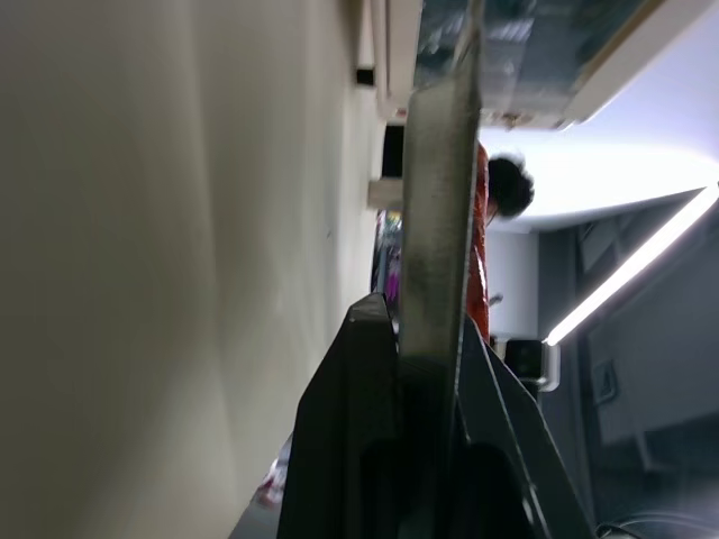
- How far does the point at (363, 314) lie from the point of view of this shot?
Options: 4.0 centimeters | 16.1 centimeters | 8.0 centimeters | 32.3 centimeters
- 8.0 centimeters
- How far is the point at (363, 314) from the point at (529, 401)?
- 3.1 centimeters
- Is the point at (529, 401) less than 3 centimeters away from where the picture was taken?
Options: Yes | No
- No
